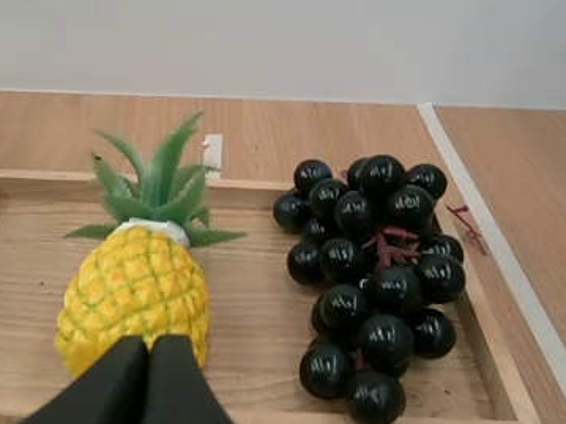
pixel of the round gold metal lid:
Round gold metal lid not visible.
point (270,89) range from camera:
48 cm.
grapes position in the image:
(374,287)
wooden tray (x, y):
(257,375)
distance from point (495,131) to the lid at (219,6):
Not in view.
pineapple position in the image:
(131,287)
